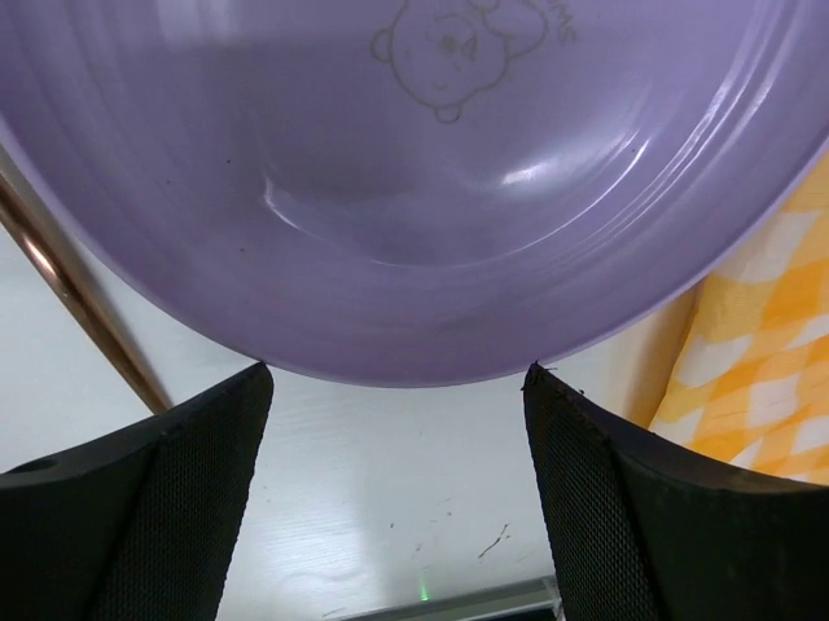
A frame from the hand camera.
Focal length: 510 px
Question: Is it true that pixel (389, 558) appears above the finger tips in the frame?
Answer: no

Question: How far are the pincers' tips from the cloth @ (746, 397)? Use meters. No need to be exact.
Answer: 0.17

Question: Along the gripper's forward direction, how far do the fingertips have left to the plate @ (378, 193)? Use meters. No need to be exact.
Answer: 0.04

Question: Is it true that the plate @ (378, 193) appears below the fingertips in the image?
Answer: no

